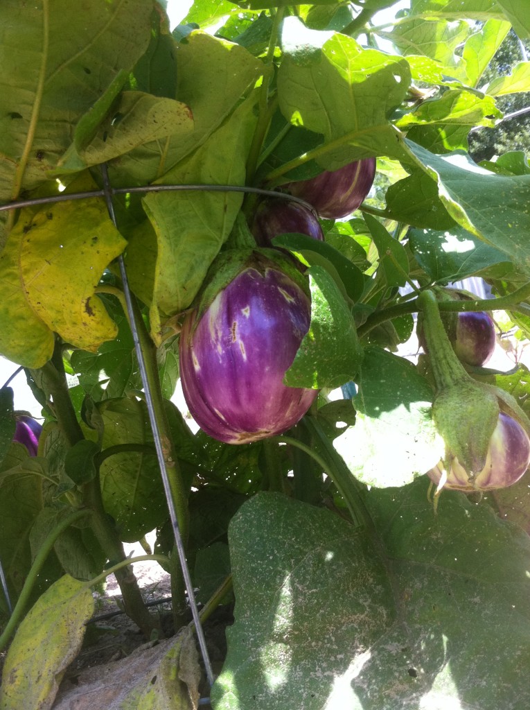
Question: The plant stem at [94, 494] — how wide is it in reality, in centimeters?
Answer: approximately 1.5cm

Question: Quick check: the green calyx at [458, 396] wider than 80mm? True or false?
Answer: false

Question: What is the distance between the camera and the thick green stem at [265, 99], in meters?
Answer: approximately 0.652m

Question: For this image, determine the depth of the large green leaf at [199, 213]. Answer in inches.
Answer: approximately 26.1in

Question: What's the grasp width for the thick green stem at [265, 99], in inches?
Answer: approximately 0.4in

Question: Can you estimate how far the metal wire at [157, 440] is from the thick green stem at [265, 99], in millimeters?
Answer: approximately 236mm

